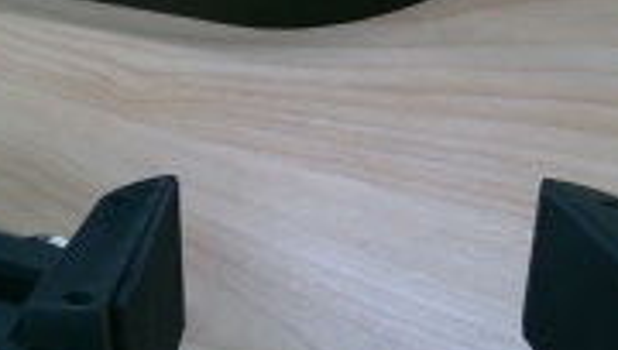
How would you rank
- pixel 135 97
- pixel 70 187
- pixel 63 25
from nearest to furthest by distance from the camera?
pixel 70 187 < pixel 135 97 < pixel 63 25

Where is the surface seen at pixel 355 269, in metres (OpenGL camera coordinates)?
(0.010, -0.022, -0.169)

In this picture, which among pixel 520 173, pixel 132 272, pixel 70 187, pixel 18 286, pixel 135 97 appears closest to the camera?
pixel 132 272

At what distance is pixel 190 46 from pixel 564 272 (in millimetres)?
174

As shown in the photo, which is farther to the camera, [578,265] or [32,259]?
[32,259]

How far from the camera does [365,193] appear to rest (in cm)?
18.4

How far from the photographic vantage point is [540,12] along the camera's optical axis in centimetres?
21.4

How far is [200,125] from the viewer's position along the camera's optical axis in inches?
8.48

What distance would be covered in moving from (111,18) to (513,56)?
141 mm

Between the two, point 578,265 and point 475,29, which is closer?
point 578,265

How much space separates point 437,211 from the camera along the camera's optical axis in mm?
175

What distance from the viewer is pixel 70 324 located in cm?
7.1

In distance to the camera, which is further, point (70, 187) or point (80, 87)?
point (80, 87)

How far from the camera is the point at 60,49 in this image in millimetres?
260

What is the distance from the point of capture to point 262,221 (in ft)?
0.609

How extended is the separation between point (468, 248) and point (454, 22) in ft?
0.268

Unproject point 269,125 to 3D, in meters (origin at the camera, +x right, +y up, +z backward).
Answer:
(-0.011, 0.014, -0.209)

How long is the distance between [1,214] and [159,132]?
50 millimetres

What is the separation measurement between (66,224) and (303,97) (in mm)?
74

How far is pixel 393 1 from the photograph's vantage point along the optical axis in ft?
0.744

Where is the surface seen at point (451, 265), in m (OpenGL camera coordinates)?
(0.031, -0.020, -0.164)

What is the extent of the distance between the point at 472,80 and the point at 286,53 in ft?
0.191

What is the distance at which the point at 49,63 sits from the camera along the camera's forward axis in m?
0.256
